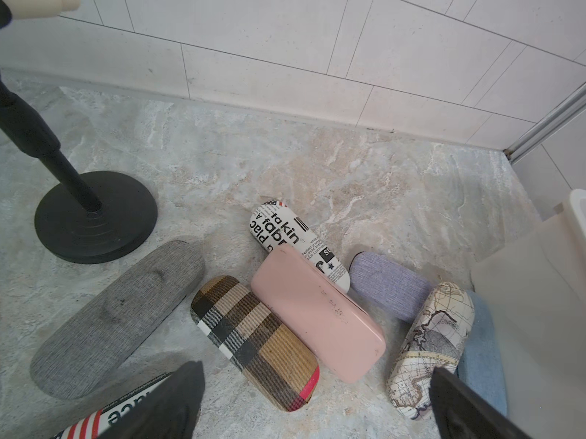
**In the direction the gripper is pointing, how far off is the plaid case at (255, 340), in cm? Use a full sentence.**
The along-axis distance from the fingertips to the plaid case at (255, 340) works out to 12 centimetres.

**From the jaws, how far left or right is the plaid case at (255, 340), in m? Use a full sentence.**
The lateral move that lines the hand up with the plaid case at (255, 340) is 0.07 metres left.

